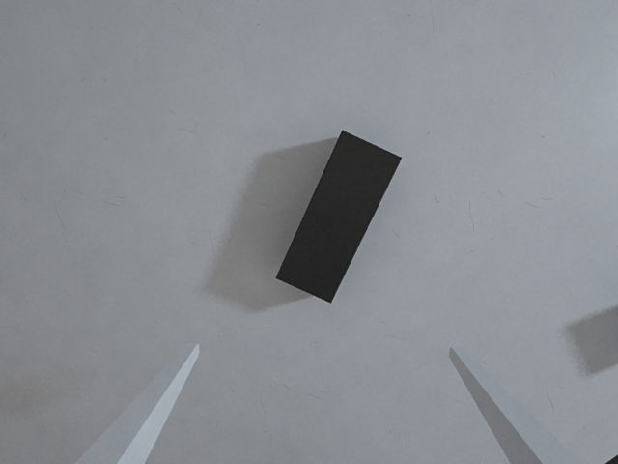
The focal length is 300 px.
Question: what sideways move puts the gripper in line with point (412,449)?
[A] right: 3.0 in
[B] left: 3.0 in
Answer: A

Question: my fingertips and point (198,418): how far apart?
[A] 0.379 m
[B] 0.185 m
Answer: B

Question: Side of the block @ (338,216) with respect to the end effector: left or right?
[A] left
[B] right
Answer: B

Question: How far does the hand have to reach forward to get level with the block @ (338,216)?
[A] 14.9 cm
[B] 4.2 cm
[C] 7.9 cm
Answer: C

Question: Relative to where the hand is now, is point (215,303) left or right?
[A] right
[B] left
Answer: B

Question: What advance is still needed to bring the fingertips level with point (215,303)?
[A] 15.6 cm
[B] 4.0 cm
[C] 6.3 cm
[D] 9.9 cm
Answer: D

